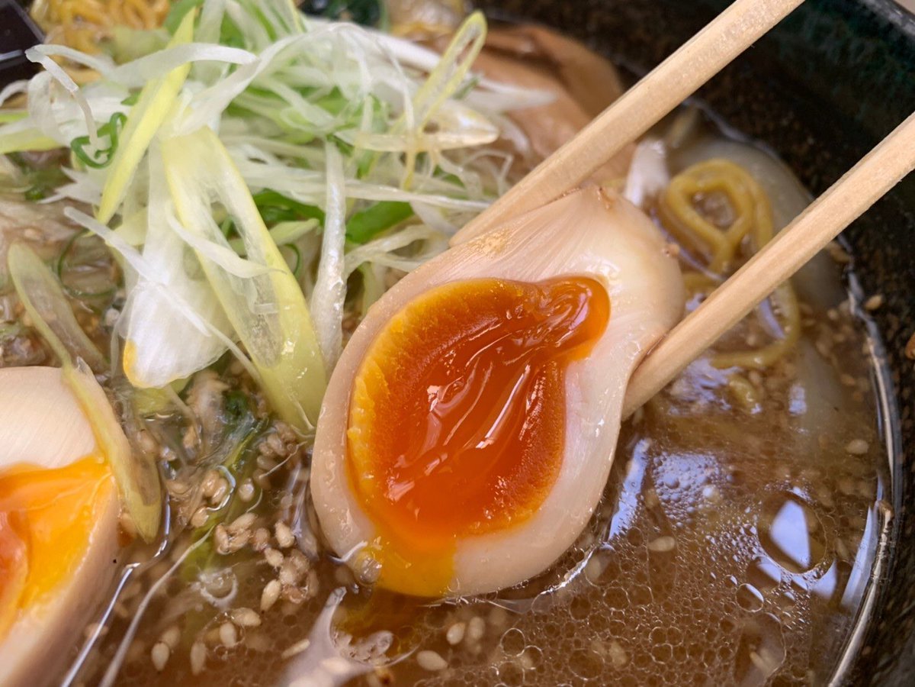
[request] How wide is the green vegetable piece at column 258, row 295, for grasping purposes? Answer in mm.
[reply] That'd be about 9 mm.
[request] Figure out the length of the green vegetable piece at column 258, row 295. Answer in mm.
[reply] Probably 39 mm.
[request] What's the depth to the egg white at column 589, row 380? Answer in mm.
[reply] Close to 122 mm.
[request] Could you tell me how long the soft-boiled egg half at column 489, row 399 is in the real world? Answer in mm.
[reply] I make the soft-boiled egg half at column 489, row 399 about 54 mm.
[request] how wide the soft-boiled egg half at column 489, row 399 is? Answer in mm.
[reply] Just about 34 mm.
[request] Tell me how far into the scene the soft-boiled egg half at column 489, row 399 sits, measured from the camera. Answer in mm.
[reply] 120 mm, roughly.
